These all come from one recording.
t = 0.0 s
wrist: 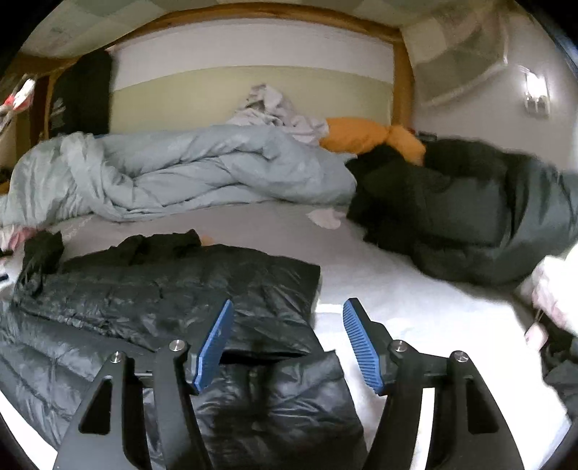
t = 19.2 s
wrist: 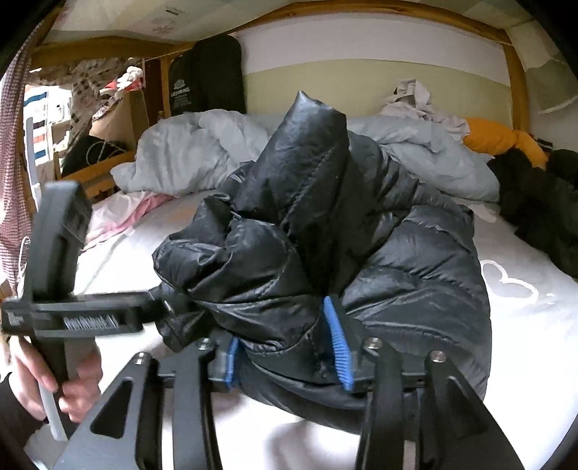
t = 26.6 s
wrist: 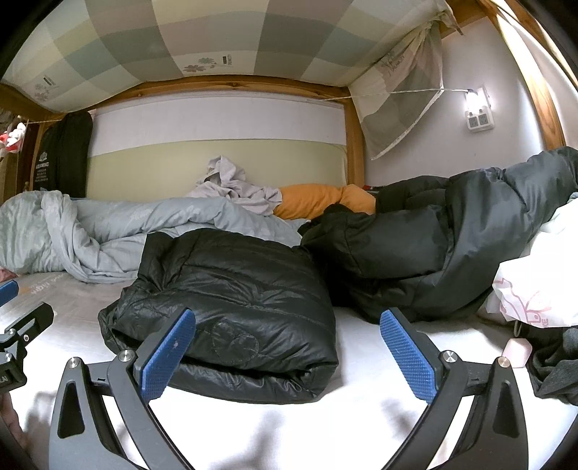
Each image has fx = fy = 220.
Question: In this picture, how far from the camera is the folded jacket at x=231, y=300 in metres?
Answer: Roughly 0.20m.

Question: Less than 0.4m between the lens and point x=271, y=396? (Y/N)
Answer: Y.

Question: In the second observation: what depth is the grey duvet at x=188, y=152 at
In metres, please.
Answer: Roughly 0.72m.

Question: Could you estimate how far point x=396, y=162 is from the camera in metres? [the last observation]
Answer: Roughly 0.82m.

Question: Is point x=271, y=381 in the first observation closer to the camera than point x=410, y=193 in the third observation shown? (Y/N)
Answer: Y.

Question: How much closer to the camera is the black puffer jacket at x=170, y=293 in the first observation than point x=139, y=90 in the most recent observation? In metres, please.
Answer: 0.49m.

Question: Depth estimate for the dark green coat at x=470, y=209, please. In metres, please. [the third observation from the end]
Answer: Roughly 0.23m.

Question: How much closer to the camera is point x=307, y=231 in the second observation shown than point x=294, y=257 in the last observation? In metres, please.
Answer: 0.16m.

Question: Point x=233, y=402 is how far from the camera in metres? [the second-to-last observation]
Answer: Roughly 0.16m.

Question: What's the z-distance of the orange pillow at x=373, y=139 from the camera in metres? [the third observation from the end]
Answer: Roughly 0.74m.

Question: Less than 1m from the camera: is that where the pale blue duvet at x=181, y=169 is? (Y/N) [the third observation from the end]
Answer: Y.

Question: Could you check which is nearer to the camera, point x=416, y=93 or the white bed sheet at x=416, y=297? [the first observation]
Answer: The white bed sheet at x=416, y=297.

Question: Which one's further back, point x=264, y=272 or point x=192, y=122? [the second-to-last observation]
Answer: Point x=192, y=122.

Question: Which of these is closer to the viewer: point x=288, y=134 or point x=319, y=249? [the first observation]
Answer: Point x=319, y=249.

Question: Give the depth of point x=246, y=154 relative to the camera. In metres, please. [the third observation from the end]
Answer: Roughly 0.59m.

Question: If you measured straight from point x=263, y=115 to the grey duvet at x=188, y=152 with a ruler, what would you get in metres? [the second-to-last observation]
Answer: Roughly 0.34m.

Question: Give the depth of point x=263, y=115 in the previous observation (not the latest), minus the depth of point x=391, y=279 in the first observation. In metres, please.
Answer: 0.48m.

